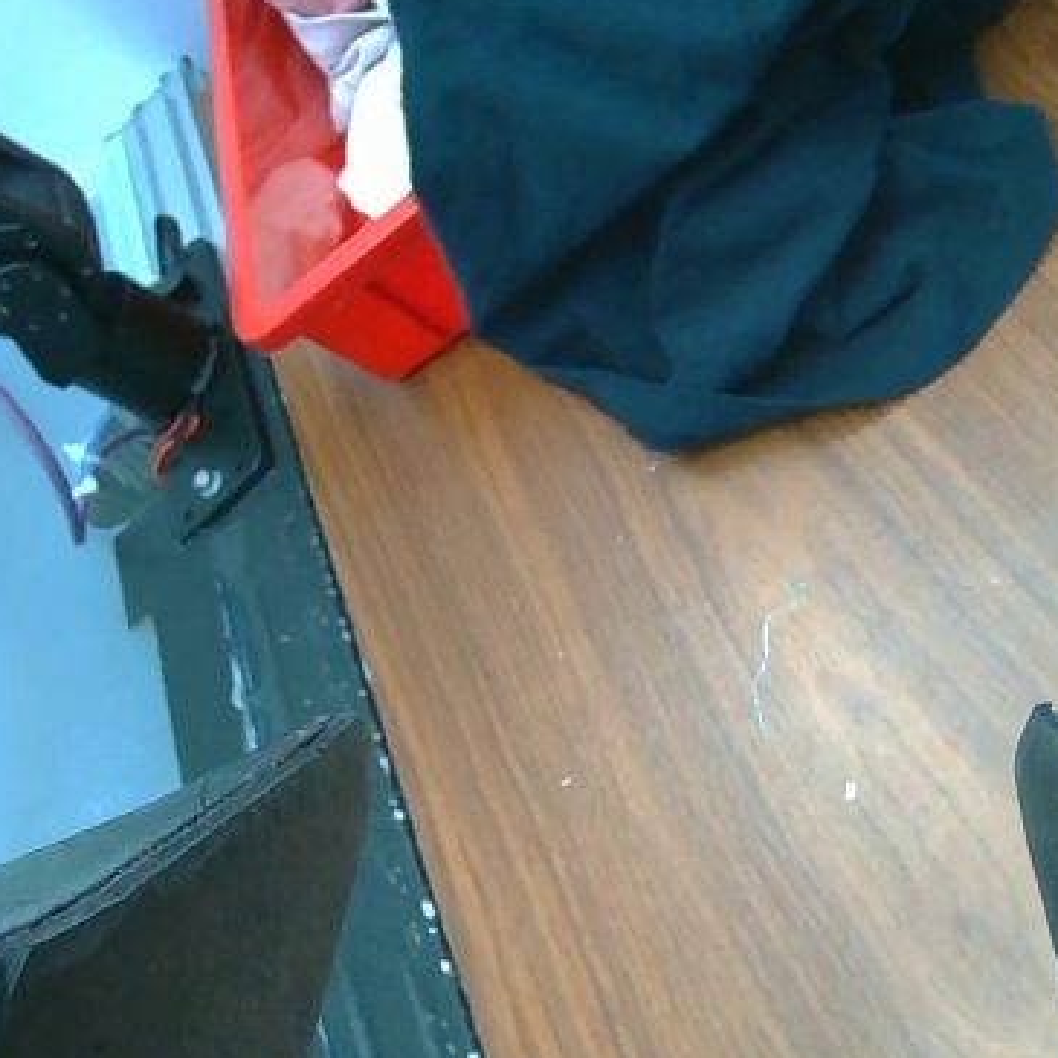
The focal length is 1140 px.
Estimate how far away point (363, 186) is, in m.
0.537
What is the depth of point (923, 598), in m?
0.357
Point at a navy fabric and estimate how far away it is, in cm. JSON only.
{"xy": [726, 192], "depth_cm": 38.3}
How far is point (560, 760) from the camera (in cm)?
41.2
